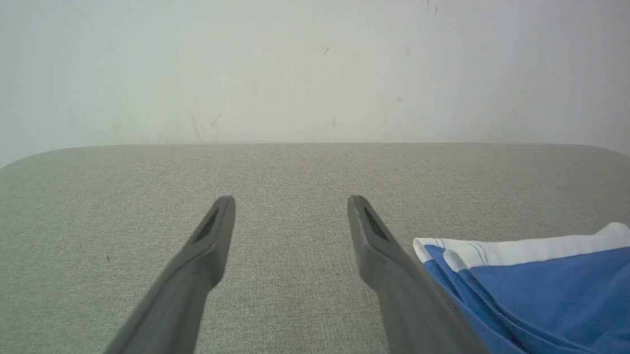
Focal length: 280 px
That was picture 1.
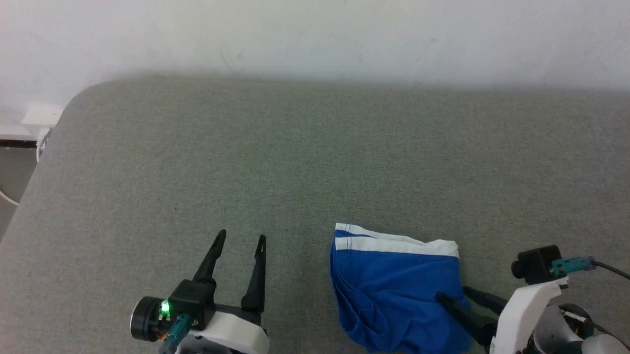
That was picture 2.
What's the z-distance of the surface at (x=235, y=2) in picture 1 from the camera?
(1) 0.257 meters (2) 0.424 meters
2

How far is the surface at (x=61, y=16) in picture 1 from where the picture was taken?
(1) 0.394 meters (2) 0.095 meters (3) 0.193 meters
1

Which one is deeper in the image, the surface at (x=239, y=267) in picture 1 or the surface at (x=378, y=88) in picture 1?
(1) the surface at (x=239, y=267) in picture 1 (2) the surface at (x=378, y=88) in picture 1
2

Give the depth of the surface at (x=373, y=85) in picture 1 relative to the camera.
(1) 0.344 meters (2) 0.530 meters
2

